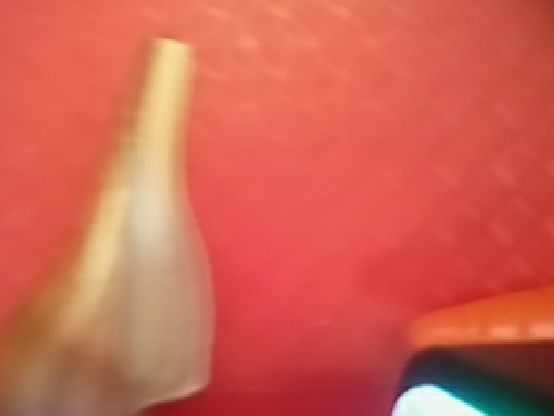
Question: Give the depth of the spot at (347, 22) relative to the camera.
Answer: From the viewpoint of this photo, the spot at (347, 22) is 10.0 cm away.

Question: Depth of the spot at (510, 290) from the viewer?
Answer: The spot at (510, 290) sits 10.9 cm from the camera.

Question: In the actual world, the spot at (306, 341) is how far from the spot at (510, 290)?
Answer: Measured point to point, the spot at (306, 341) and the spot at (510, 290) are 4.2 cm apart.

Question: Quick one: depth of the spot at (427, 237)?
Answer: The range from the camera to the spot at (427, 237) is 10.5 cm.

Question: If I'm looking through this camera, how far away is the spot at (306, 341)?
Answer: The estimated depth of the spot at (306, 341) from the camera is 10.4 cm.

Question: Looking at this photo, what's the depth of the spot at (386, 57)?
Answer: The estimated depth of the spot at (386, 57) from the camera is 10.1 cm.

